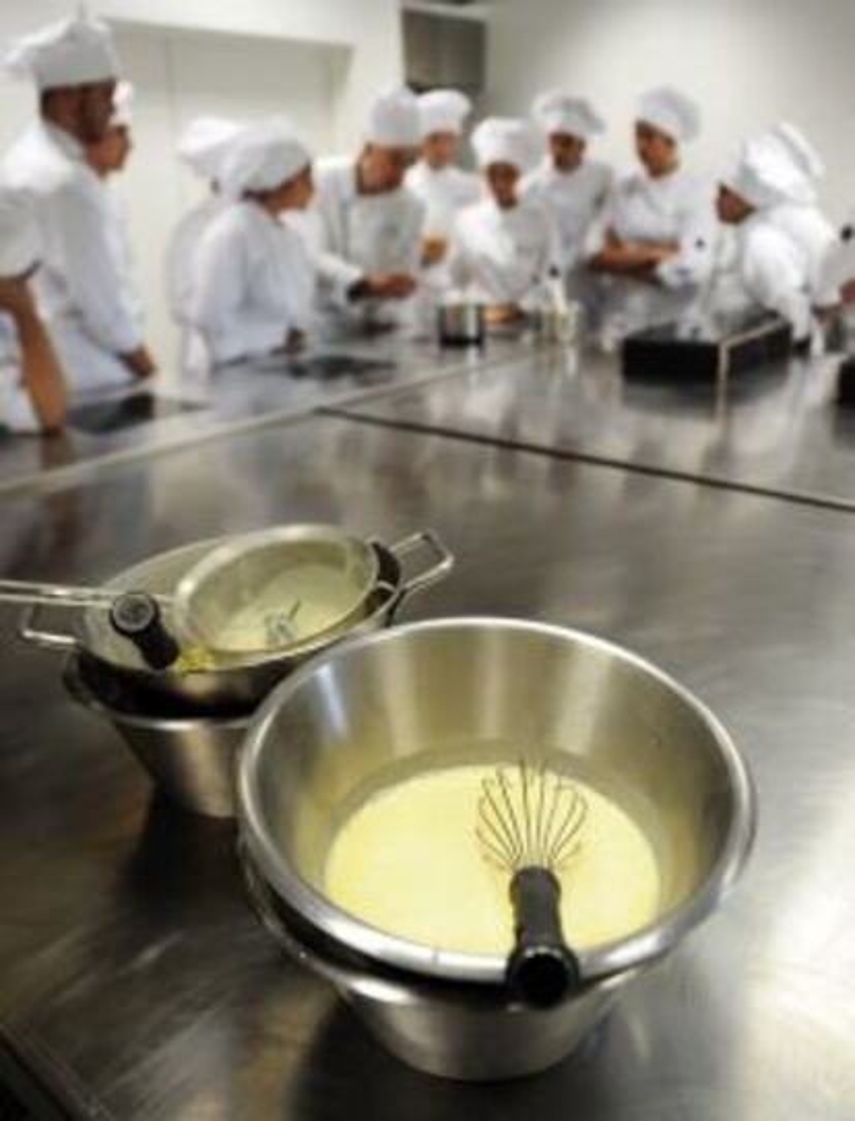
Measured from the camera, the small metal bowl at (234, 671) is 100 cm away.
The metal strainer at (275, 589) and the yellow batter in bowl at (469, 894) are 42 cm apart.
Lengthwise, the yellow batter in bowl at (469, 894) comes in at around 20 cm.
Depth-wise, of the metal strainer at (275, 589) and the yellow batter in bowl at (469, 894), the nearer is the yellow batter in bowl.
